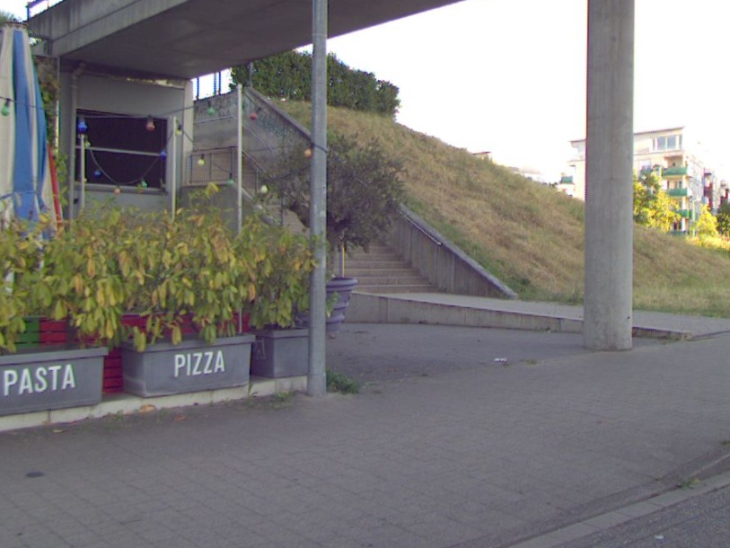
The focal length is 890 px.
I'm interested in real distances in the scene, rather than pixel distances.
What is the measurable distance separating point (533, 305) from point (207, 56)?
972 centimetres

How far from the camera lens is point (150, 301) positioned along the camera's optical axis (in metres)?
7.15

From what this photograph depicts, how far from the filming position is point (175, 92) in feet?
74.1

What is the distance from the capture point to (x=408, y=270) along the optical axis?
2037cm

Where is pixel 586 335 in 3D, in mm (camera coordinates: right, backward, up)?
(2880, -11514, -762)

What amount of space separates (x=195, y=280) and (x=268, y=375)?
3.84ft

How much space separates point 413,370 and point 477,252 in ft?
37.9

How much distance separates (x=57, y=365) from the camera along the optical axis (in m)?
6.51

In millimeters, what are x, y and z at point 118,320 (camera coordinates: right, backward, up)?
(-1992, -7259, -355)

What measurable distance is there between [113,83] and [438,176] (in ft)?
30.6

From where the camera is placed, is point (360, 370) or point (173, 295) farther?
point (360, 370)

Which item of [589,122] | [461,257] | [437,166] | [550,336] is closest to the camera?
[589,122]

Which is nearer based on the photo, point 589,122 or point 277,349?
point 277,349

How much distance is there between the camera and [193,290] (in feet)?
22.8

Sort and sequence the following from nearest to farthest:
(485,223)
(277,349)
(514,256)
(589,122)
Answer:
(277,349)
(589,122)
(514,256)
(485,223)

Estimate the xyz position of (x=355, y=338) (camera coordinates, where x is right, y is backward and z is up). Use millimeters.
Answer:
(-127, -12507, -862)

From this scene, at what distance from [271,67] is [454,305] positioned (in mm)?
13728

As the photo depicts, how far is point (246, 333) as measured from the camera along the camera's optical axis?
7.49m

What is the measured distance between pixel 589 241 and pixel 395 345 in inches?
110

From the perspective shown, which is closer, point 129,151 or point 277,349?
point 277,349

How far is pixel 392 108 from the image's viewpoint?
30.5 metres

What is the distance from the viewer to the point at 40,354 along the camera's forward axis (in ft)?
20.9

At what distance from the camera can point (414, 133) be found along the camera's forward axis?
95.0ft
